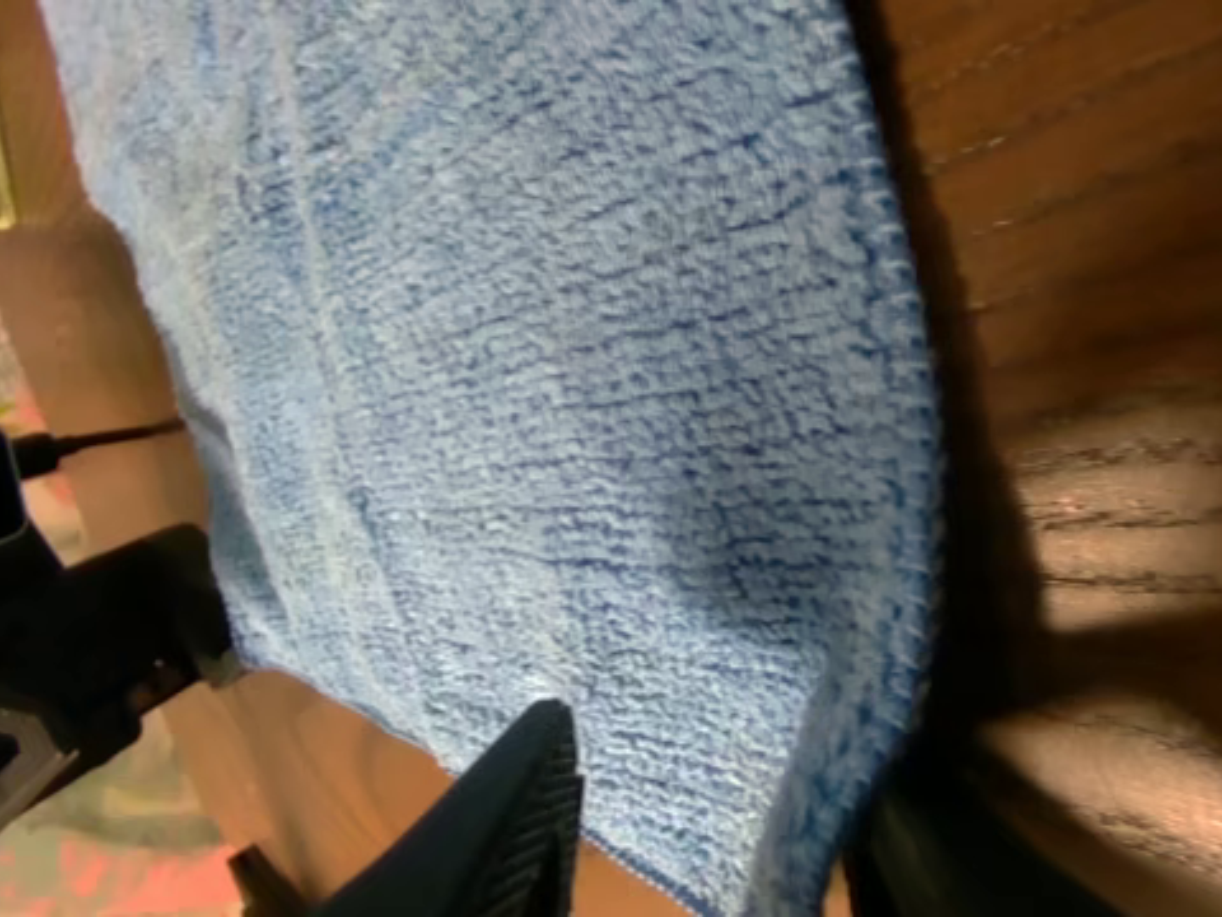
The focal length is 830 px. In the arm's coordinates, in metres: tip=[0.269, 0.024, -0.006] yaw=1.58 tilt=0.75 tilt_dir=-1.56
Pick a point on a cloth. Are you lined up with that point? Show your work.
Cloth: pixel (507, 225)
Going straight down, the gripper lands at: (753, 715)
Error right in the image ≈ -0.046 m
Error up in the image ≈ 0.053 m
Image right, in the arm's axes = (cos(yaw), sin(yaw)) = (cos(1.58), sin(1.58)) = (-0.009, 1.000)
Image up, in the arm's axes = (-sin(yaw), cos(yaw)) = (-1.000, -0.009)
Move = error right · image right + error up · image up = -0.046 · (-0.009, 1.000) + 0.053 · (-1.000, -0.009) = (-0.053, -0.046) m
New position = tip + move = (0.269, 0.024) + (-0.053, -0.046) = (0.216, -0.022) m
Length of the move = √((-0.053)² + (-0.046)²) = 0.070 m
Lined up (within 0.02 m)? 0.070 ≥ 0.02, so no
